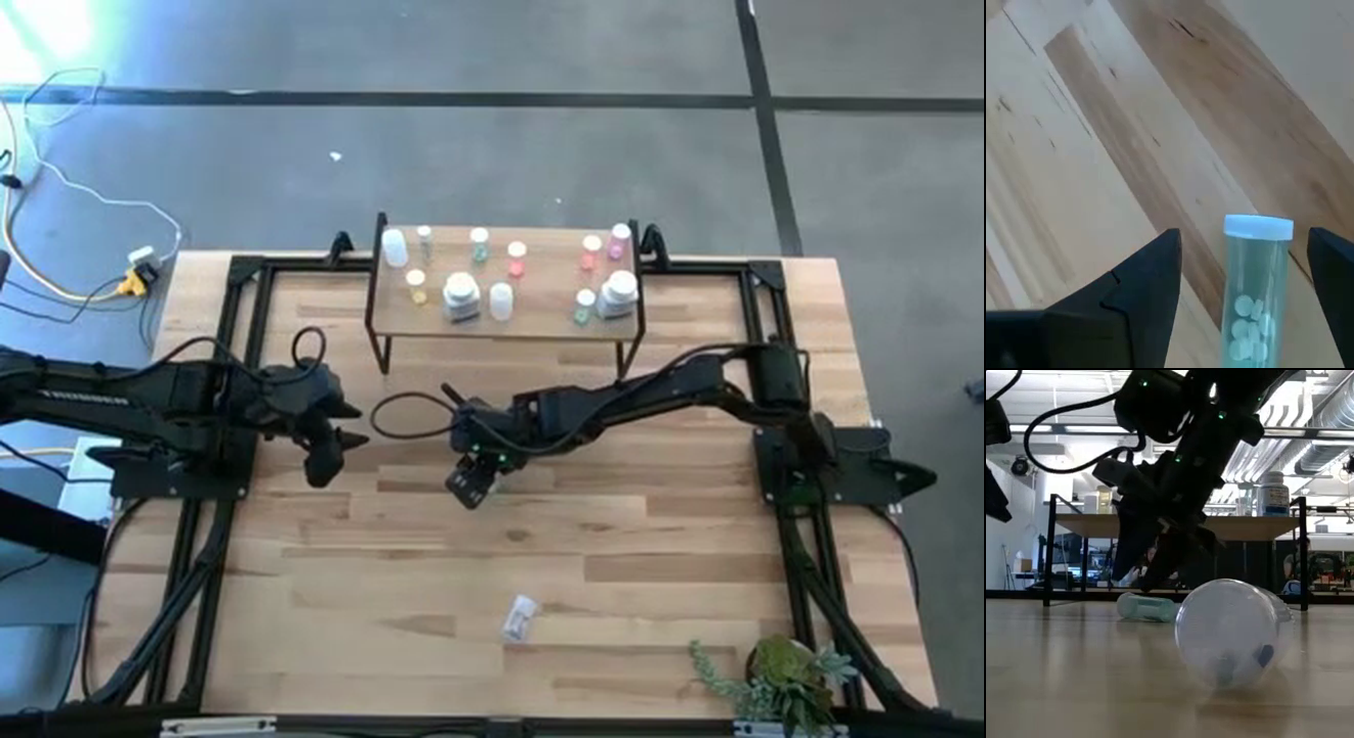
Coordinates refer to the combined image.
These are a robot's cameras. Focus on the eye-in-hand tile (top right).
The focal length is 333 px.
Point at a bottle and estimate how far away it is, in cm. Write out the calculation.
Pixel: (1257, 289)
Endpoints: (1224, 290), (1285, 292)
Apparent size = sqrt((1285 - 1224)**2 + (292 - 290)**2) = 61 px
Actual size ~ 2.6 cm
Distance from the camera = focal length * actual size / apparent size = 333 * 2.6 / 61 = 14.2 cm
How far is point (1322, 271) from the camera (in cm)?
9.3
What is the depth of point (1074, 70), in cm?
17.7
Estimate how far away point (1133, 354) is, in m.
0.062
